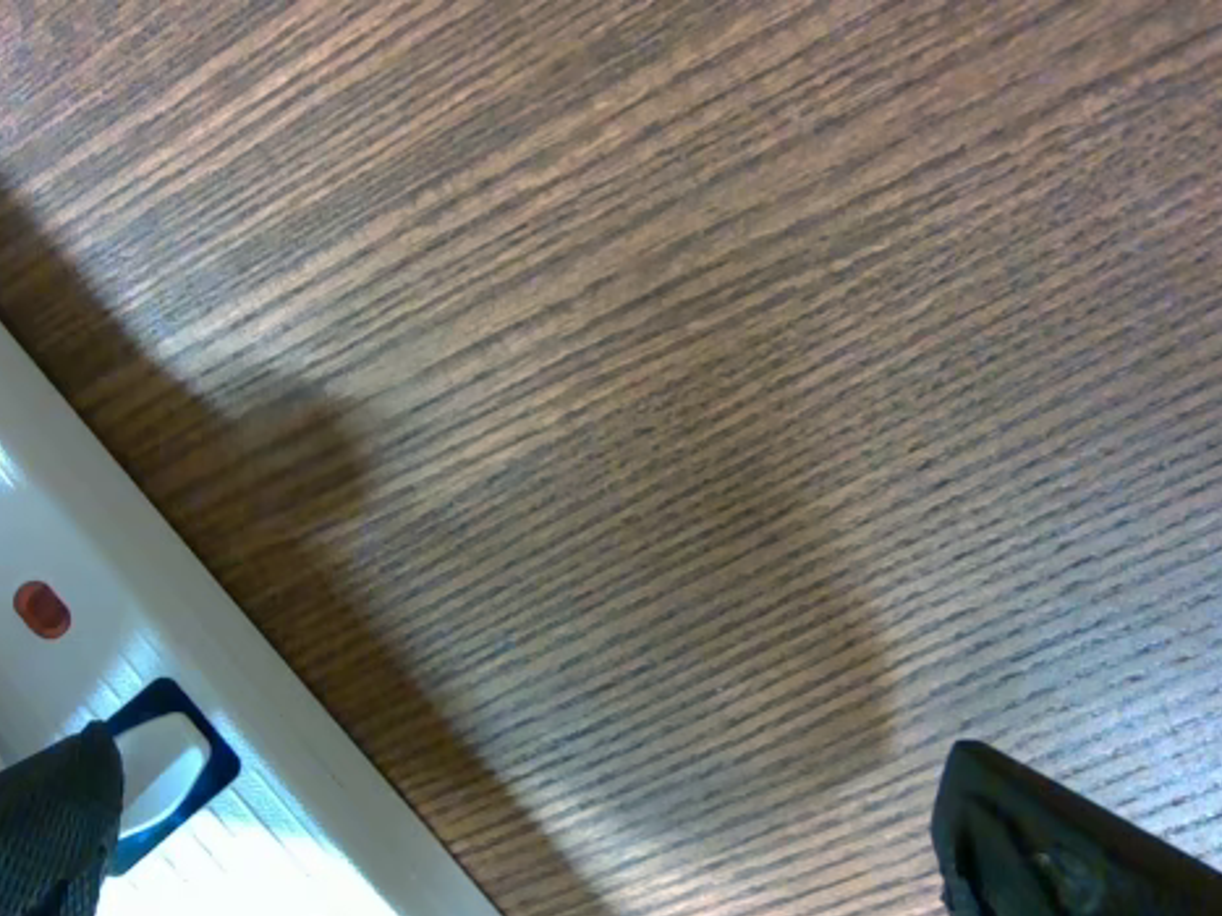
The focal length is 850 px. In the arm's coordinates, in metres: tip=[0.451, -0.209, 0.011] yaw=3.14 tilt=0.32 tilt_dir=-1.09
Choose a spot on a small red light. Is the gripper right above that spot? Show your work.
Small red light: pixel (40, 605)
Where the gripper would land: (552, 702)
Offset right in the image: about -0.063 m
Offset up in the image: about 0.016 m
Image right, in the arm's axes = (cos(yaw), sin(yaw)) = (cos(3.14), sin(3.14)) = (-1.000, 0.002)
Image up, in the arm's axes = (-sin(yaw), cos(yaw)) = (-0.002, -1.000)
Move = offset right * image right + offset up * image up = -0.063 * (-1.000, 0.002) + 0.016 * (-0.002, -1.000) = (0.063, -0.016) m
New position = tip + move = (0.451, -0.209) + (0.063, -0.016) = (0.514, -0.225) m
Length of the move = sqrt(0.063^2 + (-0.016)^2) = 0.065 m
Lined up (within 0.02 m)? 0.065 >= 0.02, so no
